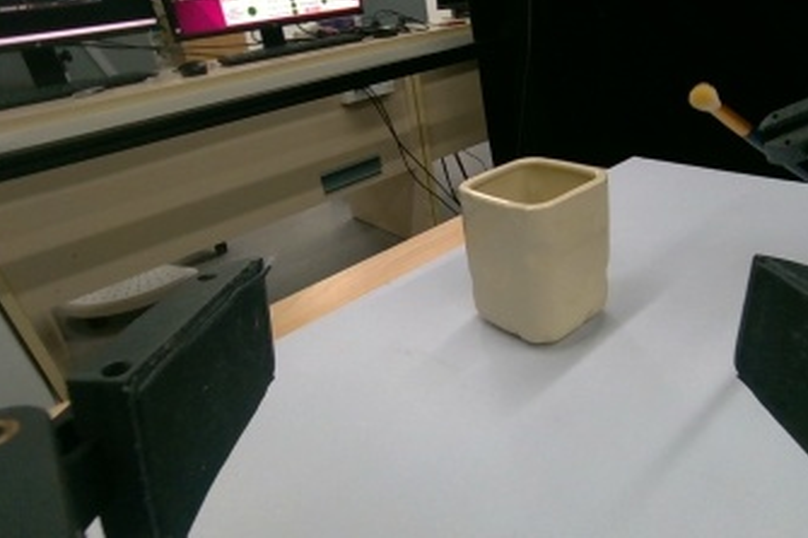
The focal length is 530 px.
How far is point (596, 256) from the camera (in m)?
0.355
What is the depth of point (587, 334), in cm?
37.0
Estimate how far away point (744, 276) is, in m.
0.405
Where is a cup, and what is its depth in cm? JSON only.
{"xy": [519, 293], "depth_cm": 34.4}
